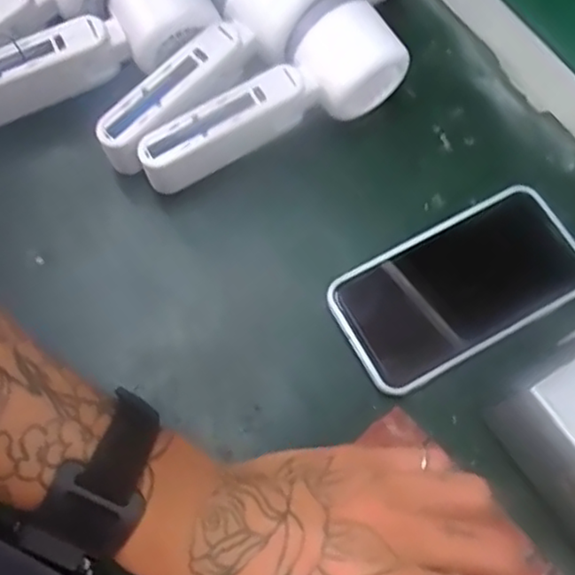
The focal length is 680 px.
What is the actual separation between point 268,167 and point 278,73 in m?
0.06

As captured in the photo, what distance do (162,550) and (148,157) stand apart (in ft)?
0.68

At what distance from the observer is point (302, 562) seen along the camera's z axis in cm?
26.2

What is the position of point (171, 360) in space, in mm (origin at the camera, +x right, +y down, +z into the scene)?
(-65, 40, 378)

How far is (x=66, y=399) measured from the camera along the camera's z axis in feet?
0.89

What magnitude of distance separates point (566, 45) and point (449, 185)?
19.5cm

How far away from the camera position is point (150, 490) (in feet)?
0.89

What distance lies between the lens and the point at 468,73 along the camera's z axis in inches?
17.31

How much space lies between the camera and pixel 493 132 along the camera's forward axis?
430mm

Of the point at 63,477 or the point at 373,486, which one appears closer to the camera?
the point at 63,477

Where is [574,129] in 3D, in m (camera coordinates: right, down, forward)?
(0.183, -0.100, 0.433)

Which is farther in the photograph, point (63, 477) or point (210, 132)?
point (210, 132)

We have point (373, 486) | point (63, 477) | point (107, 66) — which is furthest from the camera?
point (107, 66)

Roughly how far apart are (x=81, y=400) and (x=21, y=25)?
244mm

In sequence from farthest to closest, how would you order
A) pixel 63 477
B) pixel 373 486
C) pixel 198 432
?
pixel 198 432
pixel 373 486
pixel 63 477

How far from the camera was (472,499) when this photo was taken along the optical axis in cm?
28.8

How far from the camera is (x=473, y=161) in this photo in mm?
424

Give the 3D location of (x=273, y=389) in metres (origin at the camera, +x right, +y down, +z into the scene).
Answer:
(-0.008, 0.056, 0.376)

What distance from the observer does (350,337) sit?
38.2cm

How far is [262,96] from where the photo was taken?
1.261 ft

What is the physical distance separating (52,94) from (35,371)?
206 millimetres

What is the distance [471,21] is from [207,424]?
325mm

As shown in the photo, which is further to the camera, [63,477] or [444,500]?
[444,500]
